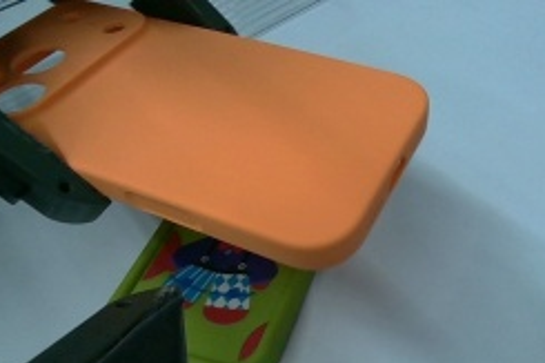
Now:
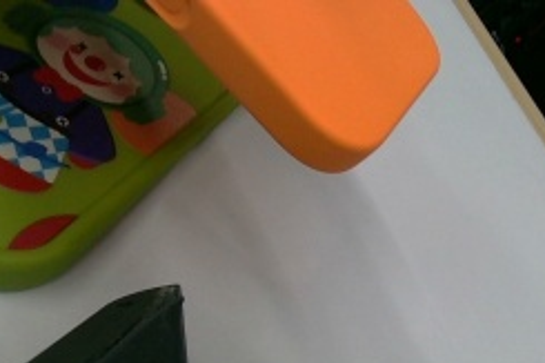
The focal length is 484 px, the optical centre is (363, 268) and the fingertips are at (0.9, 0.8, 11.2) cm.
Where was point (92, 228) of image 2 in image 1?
[278, 326]
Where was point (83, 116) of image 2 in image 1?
[251, 257]
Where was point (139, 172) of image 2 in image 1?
[295, 276]
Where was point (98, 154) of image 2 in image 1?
[267, 276]
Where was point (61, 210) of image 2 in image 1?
[258, 323]
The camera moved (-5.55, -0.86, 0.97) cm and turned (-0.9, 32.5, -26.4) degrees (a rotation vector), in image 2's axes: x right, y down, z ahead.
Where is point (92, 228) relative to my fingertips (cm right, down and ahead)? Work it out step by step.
In image 1: (278, 326)
Lens distortion: small
With the camera's turn undone = (278, 326) rotated by (0.9, -32.5, 26.4) degrees = (-92, 200)
Disparity in x = -92 - 92 = -184 px
Pixels from centre = -92 - 363 = -455 px
Depth = (focal length × move right - pixels from centre × move ahead) / disparity = (484 × (-5.55) - (-455) × 0.97) / (-184) = (-2686.2 - (-441.35)) / (-184) = -2244.85 / (-184) = 12.2 cm
Right of the camera = (x - centre x) × depth / focal length = (92 - 363) × 12.2 / 484 = -6.8 cm
Down from the camera = (y - centre y) × depth / focal length = (228 - 268) × 12.2 / 484 = -1.0 cm
From the fingertips = (right, down, depth) - fingertips = (-6.8, -1.0, 12.2) - (0.9, 0.8, 11.2) = (-7.7, -1.8, 1.0) cm
Between the fingers? no
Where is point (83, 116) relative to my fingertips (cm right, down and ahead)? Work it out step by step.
In image 1: (251, 257)
Lens distortion: small
With the camera's turn undone = (251, 257) rotated by (0.9, -32.5, 26.4) degrees = (-87, 98)
Disparity in x = -87 - 83 = -170 px
Pixels from centre = -87 - 363 = -450 px
Depth = (focal length × move right - pixels from centre × move ahead) / disparity = (484 × (-5.55) - (-450) × 0.97) / (-170) = (-2686.2 - (-436.5)) / (-170) = -2249.7 / (-170) = 13.2 cm
Right of the camera = (x - centre x) × depth / focal length = (83 - 363) × 13.2 / 484 = -7.6 cm
Down from the camera = (y - centre y) × depth / focal length = (116 - 268) × 13.2 / 484 = -4.1 cm
From the fingertips = (right, down, depth) - fingertips = (-7.6, -4.1, 13.2) - (0.9, 0.8, 11.2) = (-8.5, -4.9, 2.0) cm
Between the fingers? no
